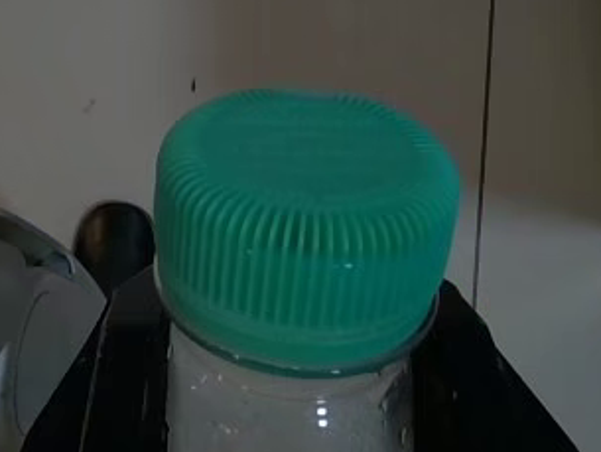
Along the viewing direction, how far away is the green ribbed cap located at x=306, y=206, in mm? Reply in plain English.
Along the camera's viewing axis, the green ribbed cap located at x=306, y=206 is 66 millimeters out.
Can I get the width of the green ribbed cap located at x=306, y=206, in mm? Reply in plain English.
The breadth of the green ribbed cap located at x=306, y=206 is about 27 millimeters.
